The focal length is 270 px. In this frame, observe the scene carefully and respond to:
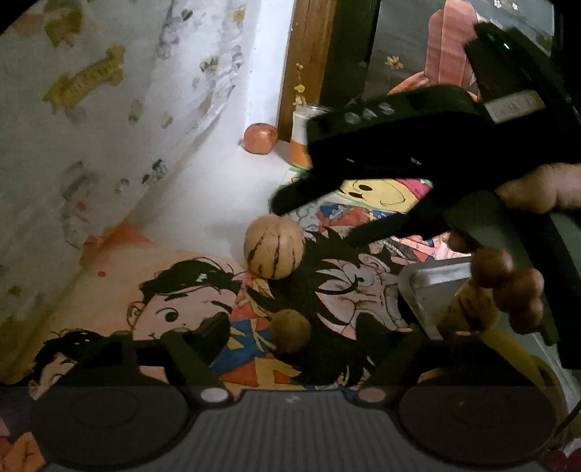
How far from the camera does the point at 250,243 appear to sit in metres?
0.213

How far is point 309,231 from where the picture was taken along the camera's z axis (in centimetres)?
30.0

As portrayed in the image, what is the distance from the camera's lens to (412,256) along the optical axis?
0.287 metres

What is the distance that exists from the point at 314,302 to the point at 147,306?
0.132m

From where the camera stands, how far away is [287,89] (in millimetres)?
462

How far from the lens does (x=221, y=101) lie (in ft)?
1.048

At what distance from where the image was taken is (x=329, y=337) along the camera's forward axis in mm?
190

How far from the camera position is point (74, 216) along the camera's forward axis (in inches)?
5.40

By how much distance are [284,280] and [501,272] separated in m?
0.169

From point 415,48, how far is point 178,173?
2.251ft

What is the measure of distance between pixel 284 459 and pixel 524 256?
13.1cm

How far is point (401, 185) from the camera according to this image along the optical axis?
0.460 meters

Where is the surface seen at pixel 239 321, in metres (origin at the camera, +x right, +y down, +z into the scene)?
(-0.039, 0.050, 0.188)

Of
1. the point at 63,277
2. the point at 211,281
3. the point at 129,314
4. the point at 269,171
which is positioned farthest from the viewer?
the point at 269,171

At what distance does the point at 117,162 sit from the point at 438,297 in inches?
12.36

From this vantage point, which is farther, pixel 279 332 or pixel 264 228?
pixel 264 228

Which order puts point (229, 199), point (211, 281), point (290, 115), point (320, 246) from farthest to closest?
point (290, 115) > point (229, 199) > point (320, 246) > point (211, 281)

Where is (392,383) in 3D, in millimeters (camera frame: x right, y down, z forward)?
(26, 34, 61)

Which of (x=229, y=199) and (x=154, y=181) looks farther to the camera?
(x=229, y=199)

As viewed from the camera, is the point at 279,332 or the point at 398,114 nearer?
the point at 398,114

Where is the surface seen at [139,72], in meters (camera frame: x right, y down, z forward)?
(-0.120, -0.142, 0.150)

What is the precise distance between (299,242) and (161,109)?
18.6 centimetres

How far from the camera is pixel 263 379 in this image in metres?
0.153
